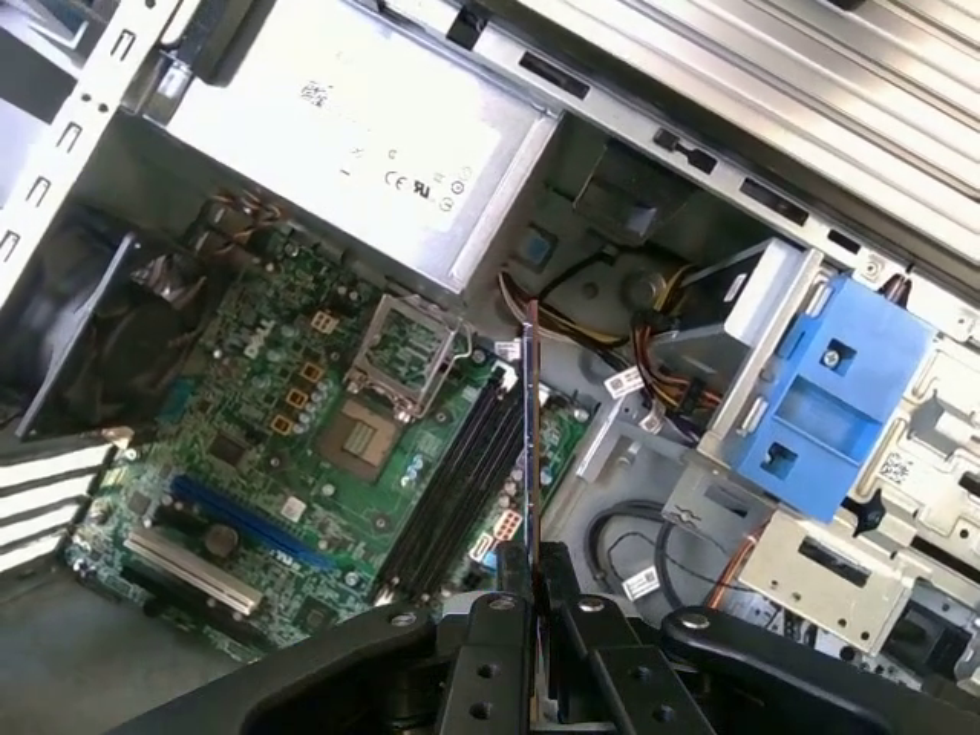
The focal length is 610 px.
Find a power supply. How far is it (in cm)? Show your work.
Position in the image: (369, 138)
Edges: (245, 58), (509, 206)
Size in the image = sqrt((509 - 245)^2 + (206 - 58)^2) = 303 px
True size: about 11.5 cm
Distance from the camera = focal length * true size / size in the image = 610 * 11.5 / 303 = 23.2 cm
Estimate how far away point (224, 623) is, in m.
0.368
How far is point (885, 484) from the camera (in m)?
0.226
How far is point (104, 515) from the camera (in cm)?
37.1
